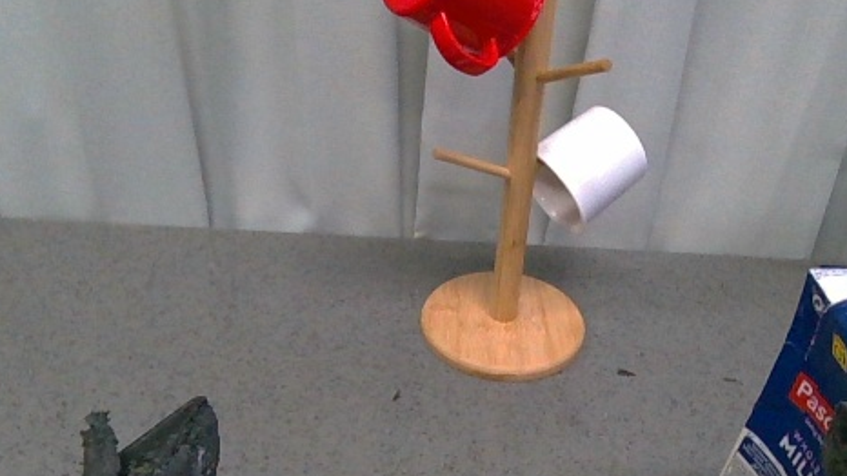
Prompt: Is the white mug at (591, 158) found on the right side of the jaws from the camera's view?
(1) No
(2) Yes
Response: 2

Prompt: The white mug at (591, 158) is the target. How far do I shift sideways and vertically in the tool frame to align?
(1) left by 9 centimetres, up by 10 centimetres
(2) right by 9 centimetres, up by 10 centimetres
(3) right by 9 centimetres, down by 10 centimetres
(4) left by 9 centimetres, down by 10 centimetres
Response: 3

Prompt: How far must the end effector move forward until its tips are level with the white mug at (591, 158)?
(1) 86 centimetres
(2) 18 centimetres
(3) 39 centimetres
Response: 3

